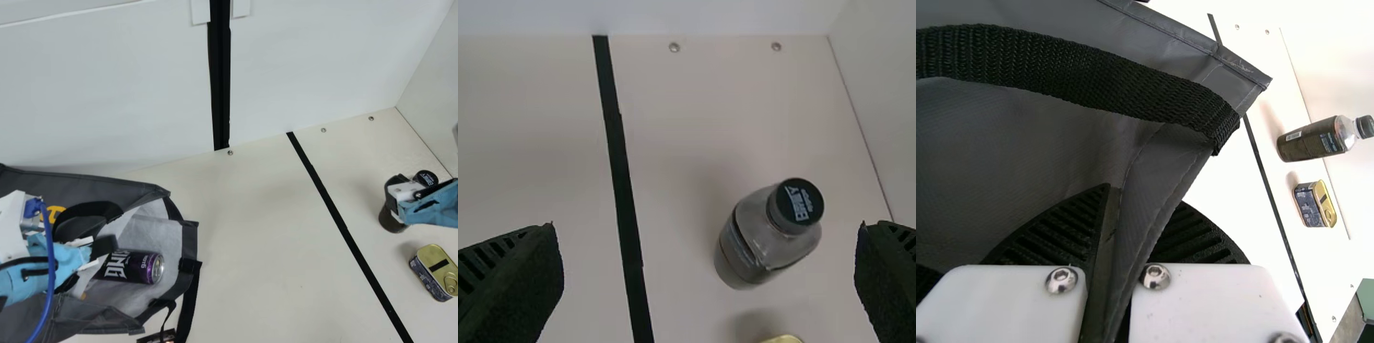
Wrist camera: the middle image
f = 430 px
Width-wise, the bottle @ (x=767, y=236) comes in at 66 millimeters.
